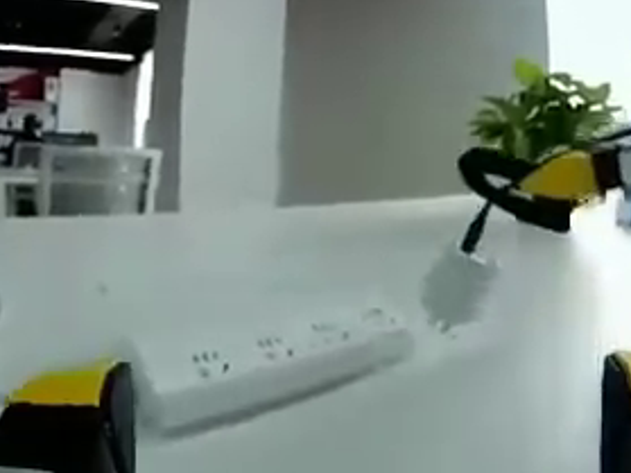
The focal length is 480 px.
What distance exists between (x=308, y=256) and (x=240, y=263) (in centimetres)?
10.7

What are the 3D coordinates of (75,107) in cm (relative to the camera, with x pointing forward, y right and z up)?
(498.9, -285.5, 138.3)

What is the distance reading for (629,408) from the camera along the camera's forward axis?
0.08m

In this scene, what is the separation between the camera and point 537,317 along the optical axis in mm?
406

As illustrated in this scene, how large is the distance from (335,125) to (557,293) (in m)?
3.25

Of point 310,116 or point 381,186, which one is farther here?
point 310,116

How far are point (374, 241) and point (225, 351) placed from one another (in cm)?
56.3

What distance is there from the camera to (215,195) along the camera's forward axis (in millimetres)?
2881

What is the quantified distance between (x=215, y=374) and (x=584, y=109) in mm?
943

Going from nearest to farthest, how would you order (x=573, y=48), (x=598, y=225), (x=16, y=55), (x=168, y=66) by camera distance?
1. (x=598, y=225)
2. (x=573, y=48)
3. (x=168, y=66)
4. (x=16, y=55)

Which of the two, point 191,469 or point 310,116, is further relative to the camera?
point 310,116

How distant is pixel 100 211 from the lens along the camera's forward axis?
155.0cm

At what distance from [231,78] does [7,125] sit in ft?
9.71

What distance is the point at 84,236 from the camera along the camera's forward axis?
755 millimetres

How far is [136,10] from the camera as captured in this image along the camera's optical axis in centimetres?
465.9

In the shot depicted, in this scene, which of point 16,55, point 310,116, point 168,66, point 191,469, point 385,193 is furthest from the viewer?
point 16,55

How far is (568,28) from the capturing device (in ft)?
6.95

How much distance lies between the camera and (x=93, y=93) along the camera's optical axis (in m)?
5.04

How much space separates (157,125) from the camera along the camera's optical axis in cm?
297.3

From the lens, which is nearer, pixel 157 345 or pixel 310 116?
pixel 157 345

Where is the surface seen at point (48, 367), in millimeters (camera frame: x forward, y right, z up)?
(290, -186, -99)

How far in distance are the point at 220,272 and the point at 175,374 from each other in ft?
1.11

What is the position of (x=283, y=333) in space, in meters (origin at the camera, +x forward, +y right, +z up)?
(0.313, -0.021, -0.065)
